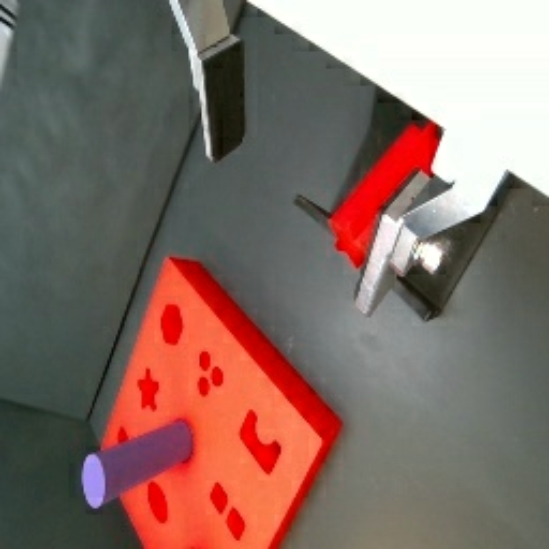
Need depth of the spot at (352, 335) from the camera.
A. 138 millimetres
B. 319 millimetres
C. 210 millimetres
B
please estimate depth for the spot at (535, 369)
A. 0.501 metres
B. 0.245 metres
B
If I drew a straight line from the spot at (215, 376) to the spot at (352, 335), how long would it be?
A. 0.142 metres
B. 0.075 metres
A
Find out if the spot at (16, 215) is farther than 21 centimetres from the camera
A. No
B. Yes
B
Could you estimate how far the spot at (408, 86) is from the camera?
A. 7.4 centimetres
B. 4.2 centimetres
A
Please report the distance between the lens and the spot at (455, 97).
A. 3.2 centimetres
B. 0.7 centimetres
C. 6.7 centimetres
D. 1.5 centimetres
C
